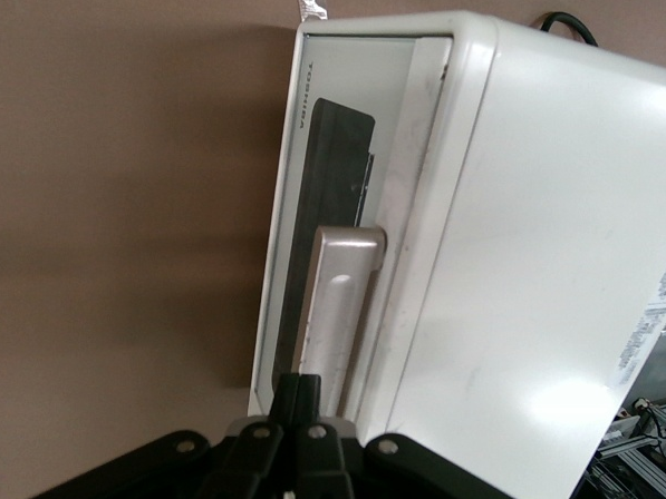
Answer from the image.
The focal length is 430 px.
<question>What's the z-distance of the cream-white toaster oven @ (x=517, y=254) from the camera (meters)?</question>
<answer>0.181 m</answer>
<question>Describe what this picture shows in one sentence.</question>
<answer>A black gripper is at the silver handle of a closed white Toshiba oven, which stands against a plain brown background.</answer>
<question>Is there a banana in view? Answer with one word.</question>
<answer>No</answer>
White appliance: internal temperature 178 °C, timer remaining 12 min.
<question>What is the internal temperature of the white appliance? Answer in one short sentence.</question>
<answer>Its internal temperature is 178 °C.</answer>
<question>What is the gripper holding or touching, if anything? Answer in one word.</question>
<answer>Handle</answer>
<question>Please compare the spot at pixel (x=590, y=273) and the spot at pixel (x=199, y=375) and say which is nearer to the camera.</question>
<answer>the spot at pixel (x=590, y=273)</answer>
